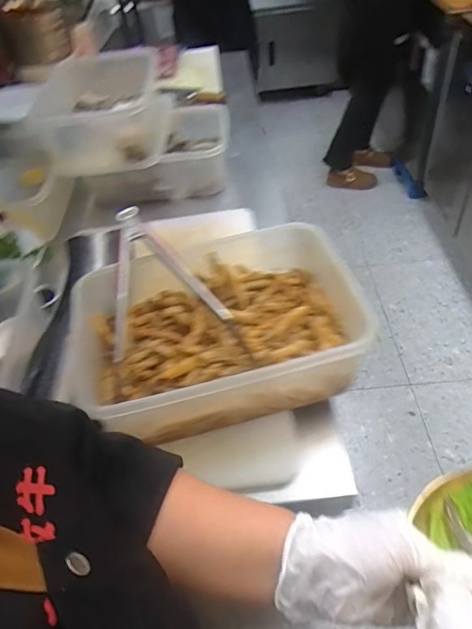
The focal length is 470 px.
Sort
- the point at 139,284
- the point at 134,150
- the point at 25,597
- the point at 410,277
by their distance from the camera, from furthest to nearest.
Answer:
the point at 410,277 > the point at 134,150 > the point at 139,284 > the point at 25,597

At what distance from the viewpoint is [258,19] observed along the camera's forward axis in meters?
2.227

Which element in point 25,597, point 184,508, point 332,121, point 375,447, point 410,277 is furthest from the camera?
point 332,121

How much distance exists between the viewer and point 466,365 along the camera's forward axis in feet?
5.185

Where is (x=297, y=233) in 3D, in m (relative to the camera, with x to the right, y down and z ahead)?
(0.086, -0.114, 0.665)

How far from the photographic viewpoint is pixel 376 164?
2.311 metres

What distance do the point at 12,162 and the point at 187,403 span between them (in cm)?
81.6

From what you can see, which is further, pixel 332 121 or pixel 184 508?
pixel 332 121

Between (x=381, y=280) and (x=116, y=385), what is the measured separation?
148.0cm

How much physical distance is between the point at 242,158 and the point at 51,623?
102.0cm

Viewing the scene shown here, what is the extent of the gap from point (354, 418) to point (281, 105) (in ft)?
6.396

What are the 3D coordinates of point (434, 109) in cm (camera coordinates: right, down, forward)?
(80.5, -83.2, 192.6)

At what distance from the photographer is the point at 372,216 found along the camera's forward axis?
6.896ft

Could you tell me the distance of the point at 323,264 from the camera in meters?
0.667

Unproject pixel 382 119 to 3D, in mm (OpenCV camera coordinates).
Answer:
(705, -939, 2283)

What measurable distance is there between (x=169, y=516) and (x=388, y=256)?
1787mm

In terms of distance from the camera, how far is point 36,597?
0.209 m

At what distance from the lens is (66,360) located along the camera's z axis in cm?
64.7

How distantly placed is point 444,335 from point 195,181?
1.136m

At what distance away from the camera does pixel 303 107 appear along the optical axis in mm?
2682

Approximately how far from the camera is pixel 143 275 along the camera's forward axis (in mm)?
672

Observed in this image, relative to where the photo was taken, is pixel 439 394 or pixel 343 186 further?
pixel 343 186

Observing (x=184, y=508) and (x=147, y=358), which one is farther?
(x=147, y=358)
